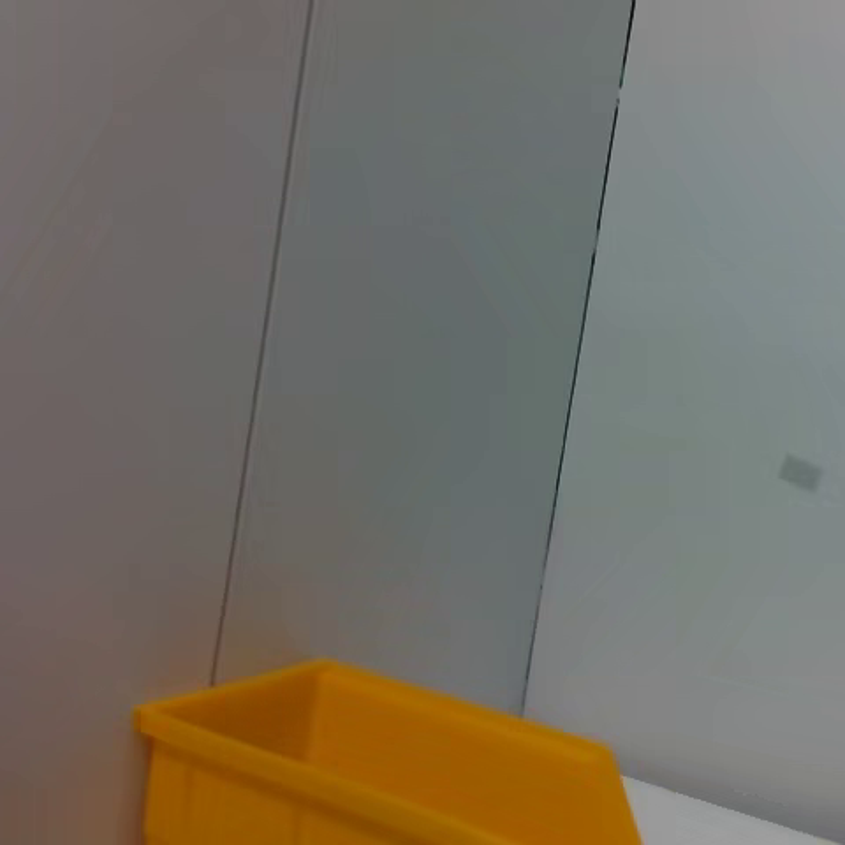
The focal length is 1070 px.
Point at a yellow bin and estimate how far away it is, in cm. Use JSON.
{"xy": [323, 752], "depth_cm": 61.1}
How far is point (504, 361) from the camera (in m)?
0.798
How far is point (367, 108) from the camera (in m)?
0.588
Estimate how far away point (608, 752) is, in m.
0.546
